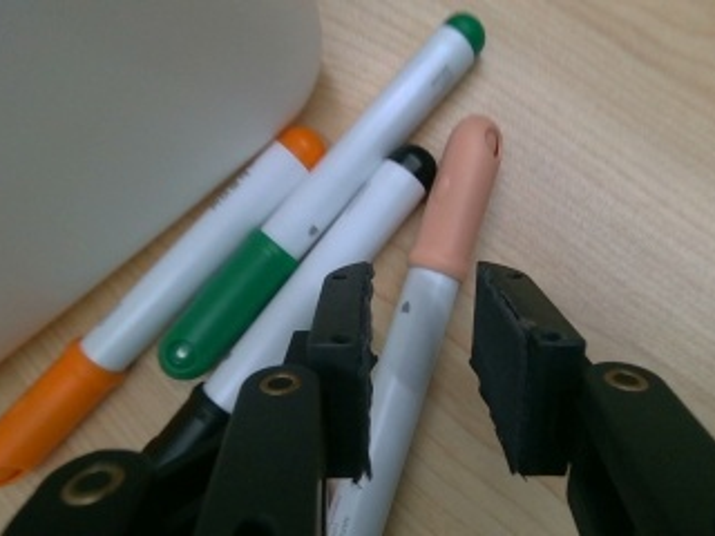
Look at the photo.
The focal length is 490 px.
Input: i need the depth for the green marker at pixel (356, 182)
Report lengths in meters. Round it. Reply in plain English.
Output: In camera coordinates, the green marker at pixel (356, 182) has a depth of 0.14 meters.
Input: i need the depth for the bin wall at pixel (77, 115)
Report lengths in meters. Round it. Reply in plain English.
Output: In camera coordinates, the bin wall at pixel (77, 115) has a depth of 0.09 meters.
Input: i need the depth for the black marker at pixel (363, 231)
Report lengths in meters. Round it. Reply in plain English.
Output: In camera coordinates, the black marker at pixel (363, 231) has a depth of 0.13 meters.
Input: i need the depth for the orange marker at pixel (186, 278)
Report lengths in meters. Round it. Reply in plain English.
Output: In camera coordinates, the orange marker at pixel (186, 278) has a depth of 0.14 meters.
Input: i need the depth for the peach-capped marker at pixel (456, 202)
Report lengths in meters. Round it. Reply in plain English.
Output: In camera coordinates, the peach-capped marker at pixel (456, 202) has a depth of 0.13 meters.
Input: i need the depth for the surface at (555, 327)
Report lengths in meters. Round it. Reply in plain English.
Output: In camera coordinates, the surface at (555, 327) has a depth of 0.07 meters.
